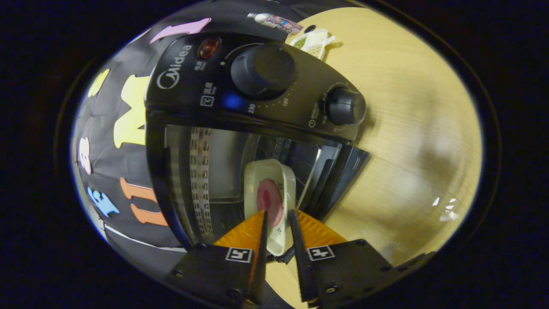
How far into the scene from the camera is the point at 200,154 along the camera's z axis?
0.531 feet

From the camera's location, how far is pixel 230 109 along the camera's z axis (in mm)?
68

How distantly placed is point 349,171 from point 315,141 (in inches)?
2.33

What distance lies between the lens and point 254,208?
0.23m

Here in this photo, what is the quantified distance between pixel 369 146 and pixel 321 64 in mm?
114

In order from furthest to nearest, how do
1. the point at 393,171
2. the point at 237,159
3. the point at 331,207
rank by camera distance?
1. the point at 237,159
2. the point at 331,207
3. the point at 393,171

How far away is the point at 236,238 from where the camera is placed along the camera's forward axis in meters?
0.08

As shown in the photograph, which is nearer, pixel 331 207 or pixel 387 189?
pixel 387 189

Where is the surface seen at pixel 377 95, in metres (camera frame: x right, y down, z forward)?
(0.125, -0.087, 0.116)

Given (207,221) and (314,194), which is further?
(207,221)

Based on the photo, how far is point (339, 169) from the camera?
0.14 m

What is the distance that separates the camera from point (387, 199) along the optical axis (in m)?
0.11

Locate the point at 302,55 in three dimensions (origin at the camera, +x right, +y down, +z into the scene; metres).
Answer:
(0.018, -0.079, 0.067)

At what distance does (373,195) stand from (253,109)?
156mm

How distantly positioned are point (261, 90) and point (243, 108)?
0.02 meters

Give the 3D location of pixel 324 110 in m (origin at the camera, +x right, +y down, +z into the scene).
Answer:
(0.037, -0.040, 0.096)

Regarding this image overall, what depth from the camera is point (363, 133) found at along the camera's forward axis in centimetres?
13.9

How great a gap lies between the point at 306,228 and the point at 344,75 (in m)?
0.23

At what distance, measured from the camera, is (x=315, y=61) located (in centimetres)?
7.3

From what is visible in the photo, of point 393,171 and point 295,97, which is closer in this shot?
point 295,97

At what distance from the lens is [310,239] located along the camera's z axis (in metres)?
0.08

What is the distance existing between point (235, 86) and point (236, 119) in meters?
0.02

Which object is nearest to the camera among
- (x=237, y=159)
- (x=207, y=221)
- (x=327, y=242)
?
(x=327, y=242)
